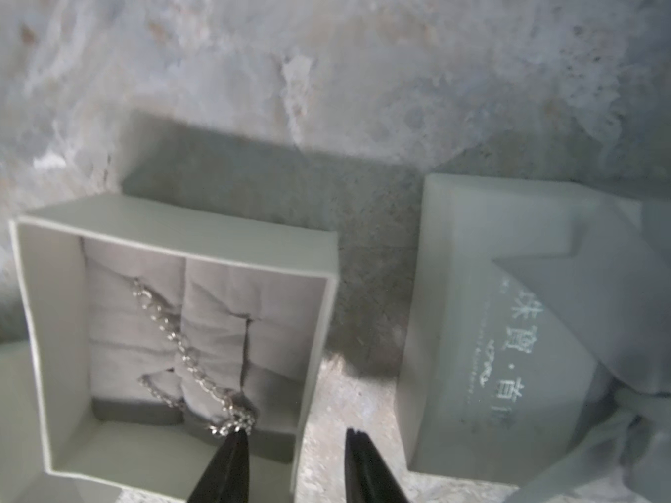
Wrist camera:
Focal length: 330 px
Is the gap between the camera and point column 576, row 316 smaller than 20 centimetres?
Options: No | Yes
Yes

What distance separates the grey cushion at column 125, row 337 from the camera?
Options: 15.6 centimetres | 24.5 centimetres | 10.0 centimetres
10.0 centimetres

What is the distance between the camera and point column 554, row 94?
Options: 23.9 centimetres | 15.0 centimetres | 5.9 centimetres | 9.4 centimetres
9.4 centimetres

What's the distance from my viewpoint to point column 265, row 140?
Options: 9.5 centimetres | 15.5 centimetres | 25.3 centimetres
9.5 centimetres

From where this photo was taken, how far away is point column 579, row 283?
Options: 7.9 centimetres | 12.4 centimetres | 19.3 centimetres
7.9 centimetres

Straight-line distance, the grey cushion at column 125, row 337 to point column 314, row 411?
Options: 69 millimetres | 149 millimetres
69 millimetres

